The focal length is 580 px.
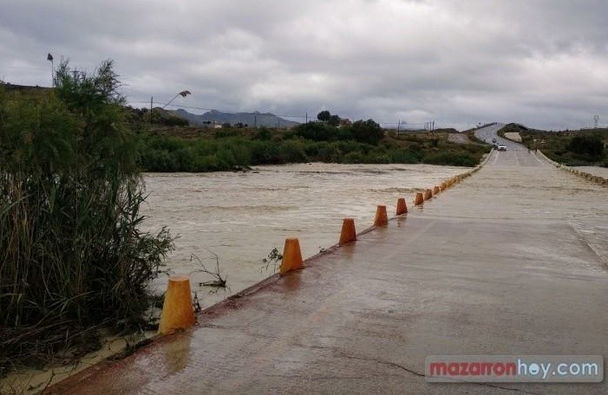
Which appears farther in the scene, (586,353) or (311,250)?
(311,250)

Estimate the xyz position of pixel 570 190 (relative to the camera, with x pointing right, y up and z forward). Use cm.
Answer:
(1207, 33, 2631)

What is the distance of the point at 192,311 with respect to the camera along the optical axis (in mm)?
5195

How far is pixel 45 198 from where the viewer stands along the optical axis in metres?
5.40

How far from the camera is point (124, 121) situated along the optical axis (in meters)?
6.43

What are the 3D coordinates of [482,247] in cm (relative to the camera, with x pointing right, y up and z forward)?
(293, -82, 952)

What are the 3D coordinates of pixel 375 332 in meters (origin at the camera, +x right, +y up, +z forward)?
(0.62, -1.17, 5.05)

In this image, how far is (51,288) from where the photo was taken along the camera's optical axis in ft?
16.8

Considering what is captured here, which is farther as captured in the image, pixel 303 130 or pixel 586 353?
pixel 303 130

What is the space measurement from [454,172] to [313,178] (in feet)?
63.3

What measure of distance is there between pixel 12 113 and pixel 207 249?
5.36 meters

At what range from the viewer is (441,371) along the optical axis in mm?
4266

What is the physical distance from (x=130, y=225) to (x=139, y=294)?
2.43ft

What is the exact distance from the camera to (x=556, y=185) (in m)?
29.6

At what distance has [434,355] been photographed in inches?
177

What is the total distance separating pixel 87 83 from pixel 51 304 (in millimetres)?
2563

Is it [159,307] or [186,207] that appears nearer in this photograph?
[159,307]

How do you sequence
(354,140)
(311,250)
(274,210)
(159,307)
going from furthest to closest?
(354,140) → (274,210) → (311,250) → (159,307)

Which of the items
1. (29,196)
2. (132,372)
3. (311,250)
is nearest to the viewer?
(132,372)

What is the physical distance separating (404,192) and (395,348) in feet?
71.0

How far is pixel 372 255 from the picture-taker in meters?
8.54

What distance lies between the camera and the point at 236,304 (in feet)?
19.3

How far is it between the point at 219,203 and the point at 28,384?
1463cm
